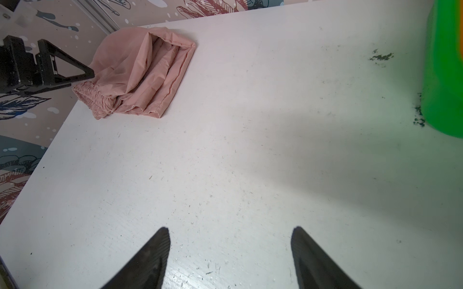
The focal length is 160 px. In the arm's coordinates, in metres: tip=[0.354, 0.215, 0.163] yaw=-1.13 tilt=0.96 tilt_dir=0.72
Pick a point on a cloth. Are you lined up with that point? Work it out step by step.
Cloth: pixel (142, 58)
Going straight down, the gripper lands at: (268, 228)
Offset right in the picture ≈ -0.262 m
Offset up in the picture ≈ 0.348 m
Picture right, in the arm's axes = (cos(yaw), sin(yaw)) = (cos(-1.13), sin(-1.13)) = (0.427, -0.904)
Picture up, in the arm's axes = (-sin(yaw), cos(yaw)) = (0.904, 0.427)
Move = offset right * picture right + offset up * picture up = -0.262 * (0.427, -0.904) + 0.348 * (0.904, 0.427) = (0.203, 0.385) m
New position = tip + move = (0.354, 0.215) + (0.203, 0.385) = (0.557, 0.600) m
Distance to move = sqrt(0.203^2 + 0.385^2) = 0.435 m
Lined up (within 0.02 m)? 0.435 >= 0.02, so no
